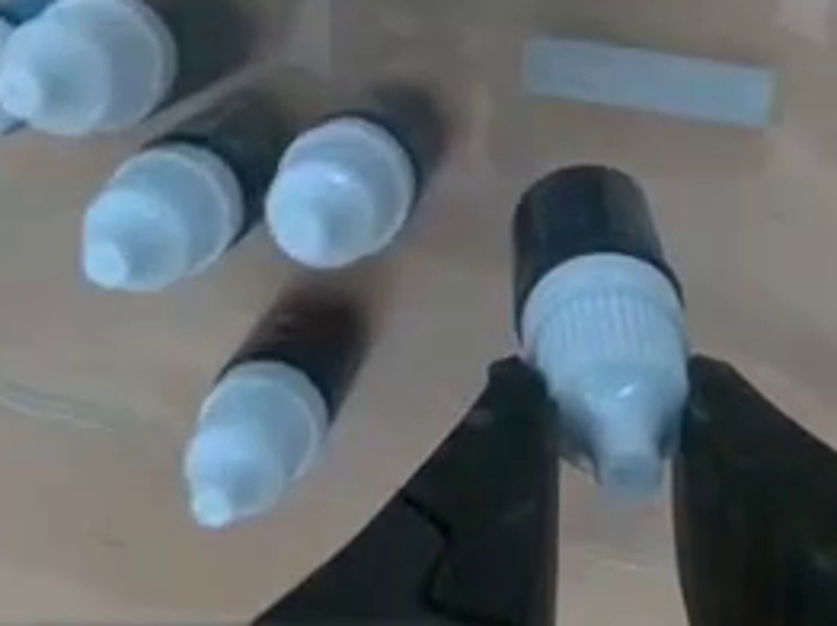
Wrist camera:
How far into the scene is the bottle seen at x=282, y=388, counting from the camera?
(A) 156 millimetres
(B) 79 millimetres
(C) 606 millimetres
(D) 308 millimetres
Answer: (A)
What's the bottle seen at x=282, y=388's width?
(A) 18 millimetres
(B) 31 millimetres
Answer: (A)
